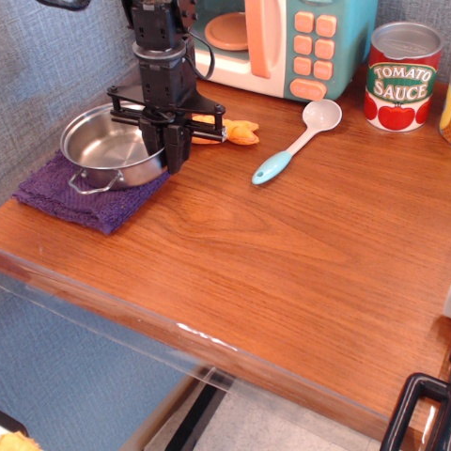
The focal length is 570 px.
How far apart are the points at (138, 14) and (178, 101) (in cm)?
7.3
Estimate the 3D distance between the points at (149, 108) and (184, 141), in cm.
4.0
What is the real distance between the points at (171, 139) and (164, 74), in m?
0.055
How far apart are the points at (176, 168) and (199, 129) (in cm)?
4.4
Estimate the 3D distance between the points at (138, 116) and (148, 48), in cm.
6.8
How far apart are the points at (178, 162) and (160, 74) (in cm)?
7.7
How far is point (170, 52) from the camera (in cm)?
42.6
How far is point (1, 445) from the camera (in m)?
0.255
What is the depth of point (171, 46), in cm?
42.8
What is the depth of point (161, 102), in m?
0.457
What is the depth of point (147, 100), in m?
0.459
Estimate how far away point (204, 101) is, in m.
0.462
